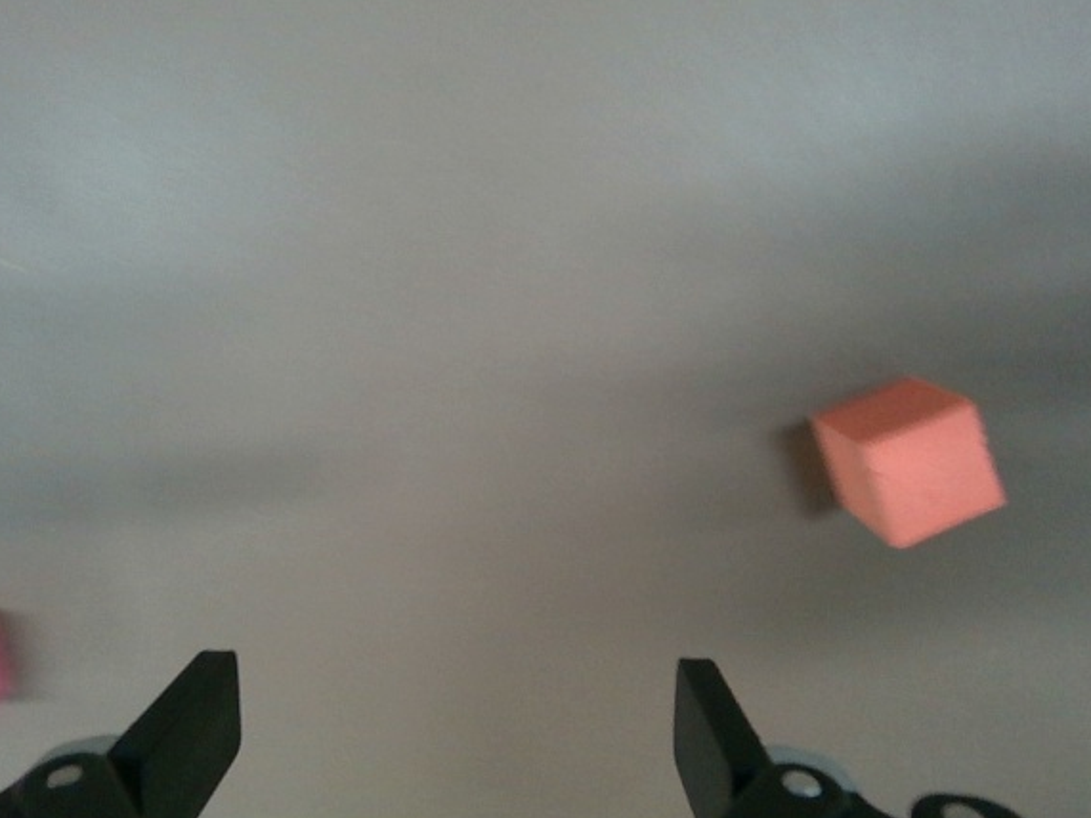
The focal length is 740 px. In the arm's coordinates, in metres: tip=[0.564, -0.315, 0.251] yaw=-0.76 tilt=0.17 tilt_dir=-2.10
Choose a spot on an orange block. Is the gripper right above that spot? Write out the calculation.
Orange block: at (904, 448)
Spot straight below the gripper: (467, 417)
Error right in the image ≈ 0.217 m
Error up in the image ≈ -0.008 m
Image right, in the arm's axes = (cos(yaw), sin(yaw)) = (cos(-0.76), sin(-0.76)) = (0.725, -0.689)
Image up, in the arm's axes = (-sin(yaw), cos(yaw)) = (0.689, 0.725)
Move = error right · image right + error up · image up = 0.217 · (0.725, -0.689) + (-0.008) · (0.689, 0.725) = (0.152, -0.155) m
New position = tip + move = (0.564, -0.315) + (0.152, -0.155) = (0.716, -0.470) m
Distance to move = √(0.152² + (-0.155)²) = 0.217 m
Lined up (within 0.02 m)? 0.217 ≥ 0.02, so no
